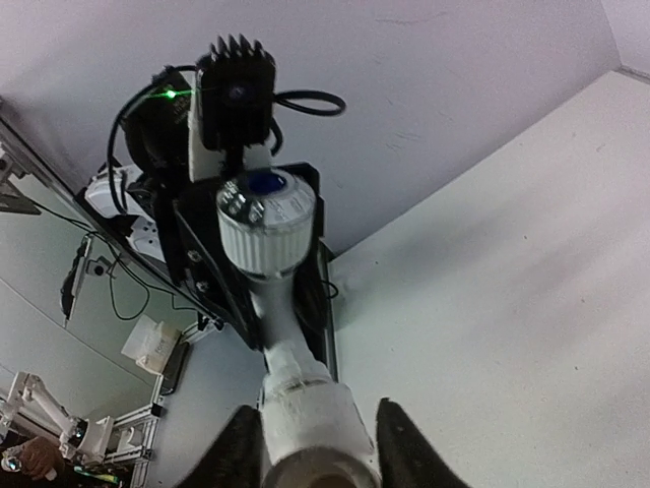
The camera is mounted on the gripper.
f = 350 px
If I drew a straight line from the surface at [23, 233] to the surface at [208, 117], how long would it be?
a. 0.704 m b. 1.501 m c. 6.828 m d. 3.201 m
b

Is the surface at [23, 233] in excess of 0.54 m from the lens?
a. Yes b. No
a

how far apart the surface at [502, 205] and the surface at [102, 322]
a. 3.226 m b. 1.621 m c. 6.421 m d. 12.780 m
b

